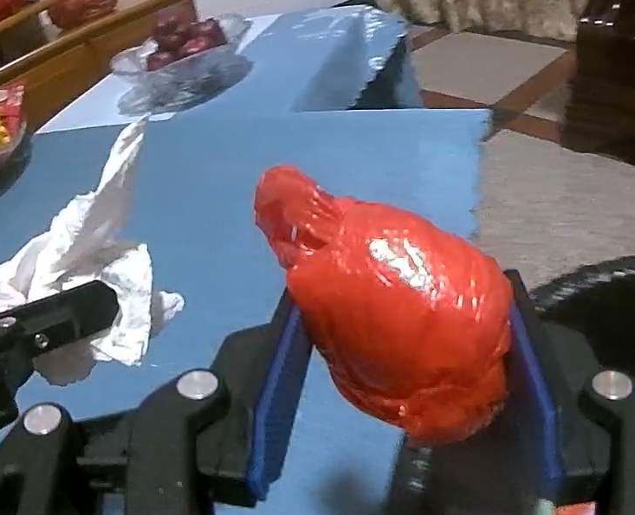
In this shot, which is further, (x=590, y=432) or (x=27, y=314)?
(x=27, y=314)

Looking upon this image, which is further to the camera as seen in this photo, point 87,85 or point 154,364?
point 87,85

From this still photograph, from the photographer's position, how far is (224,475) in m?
0.072

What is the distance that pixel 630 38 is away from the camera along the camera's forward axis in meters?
1.018

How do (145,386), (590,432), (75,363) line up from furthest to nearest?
(145,386), (75,363), (590,432)

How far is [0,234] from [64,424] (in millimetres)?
706

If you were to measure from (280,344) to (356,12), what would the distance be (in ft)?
3.667

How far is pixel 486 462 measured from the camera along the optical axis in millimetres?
339

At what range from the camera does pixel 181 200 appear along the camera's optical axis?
60.8 centimetres

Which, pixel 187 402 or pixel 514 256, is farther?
pixel 514 256

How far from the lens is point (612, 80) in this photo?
112.0cm

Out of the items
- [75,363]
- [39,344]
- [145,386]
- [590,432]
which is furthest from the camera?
[145,386]

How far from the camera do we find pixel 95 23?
1.395 metres

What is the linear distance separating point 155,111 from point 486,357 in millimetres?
884

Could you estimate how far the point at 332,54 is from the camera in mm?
913

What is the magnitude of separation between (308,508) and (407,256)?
0.831 feet

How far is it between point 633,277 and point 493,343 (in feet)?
0.956

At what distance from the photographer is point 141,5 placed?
1.463m

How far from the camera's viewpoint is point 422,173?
53.8 cm

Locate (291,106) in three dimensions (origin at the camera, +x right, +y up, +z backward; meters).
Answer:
(-0.041, 0.219, -0.760)

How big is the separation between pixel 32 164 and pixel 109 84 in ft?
1.120

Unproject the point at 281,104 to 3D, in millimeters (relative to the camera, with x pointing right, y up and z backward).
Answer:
(-56, 225, -767)

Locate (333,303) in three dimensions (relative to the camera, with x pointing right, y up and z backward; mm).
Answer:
(3, -9, -105)
